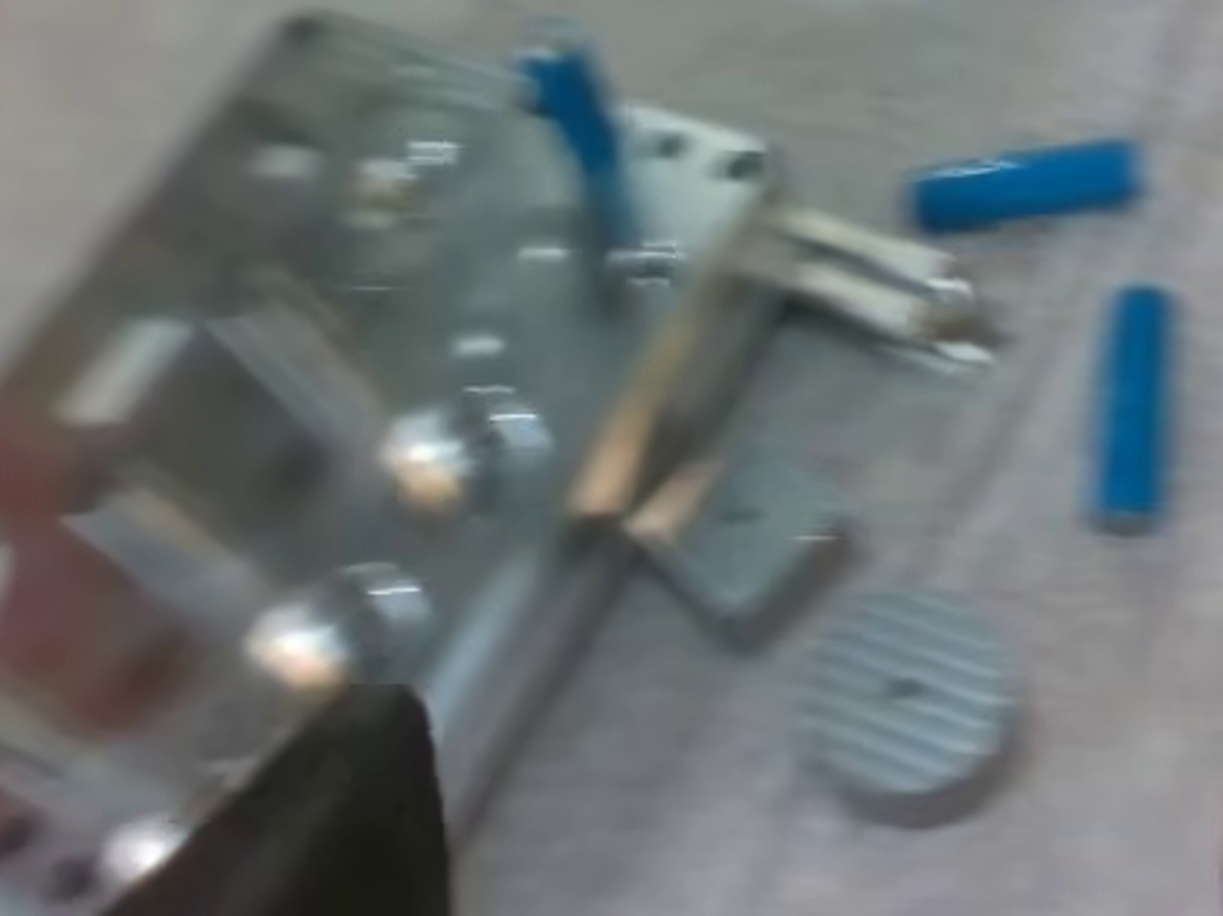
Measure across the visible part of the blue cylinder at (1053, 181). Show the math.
True size ≈ 6.4 cm
Opposite edges: (908, 204), (1137, 168)
Size in pixels = √((1137 − 908)² + (204 − 168)²) = 232 px
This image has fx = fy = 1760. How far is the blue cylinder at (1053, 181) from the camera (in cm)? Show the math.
Depth = focal length × true size ÷ size in pixels = 1760 × 6.4 ÷ 232 = 48.6 cm
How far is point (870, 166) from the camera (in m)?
0.529
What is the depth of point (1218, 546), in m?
0.436
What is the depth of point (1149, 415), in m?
0.445
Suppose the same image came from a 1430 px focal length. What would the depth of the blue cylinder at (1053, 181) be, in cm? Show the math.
Depth = focal length × true size ÷ size in pixels = 1430 × 6.4 ÷ 232 = 39.4 cm
